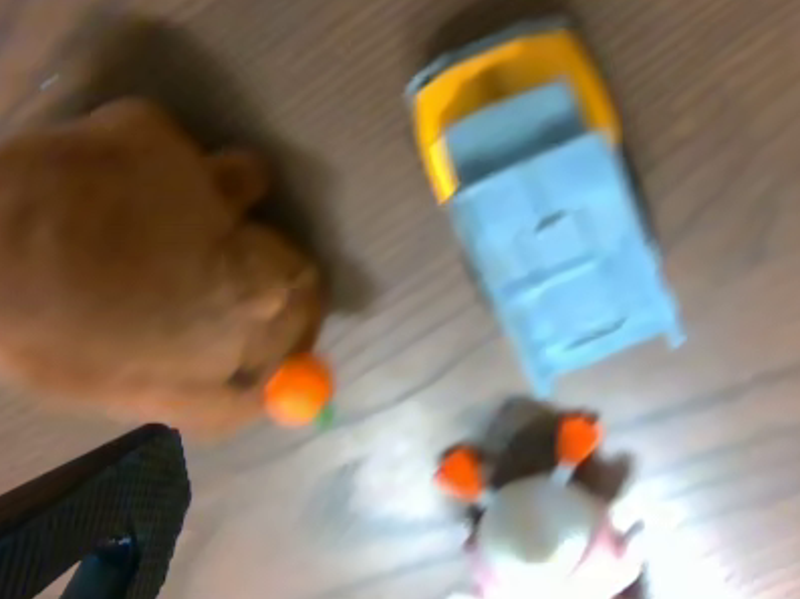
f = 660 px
The lateral correction needed for the brown plush @ (123, 299) is to the left.
The approach-axis offset between the TCP and the brown plush @ (123, 299) is 8.8 centimetres.
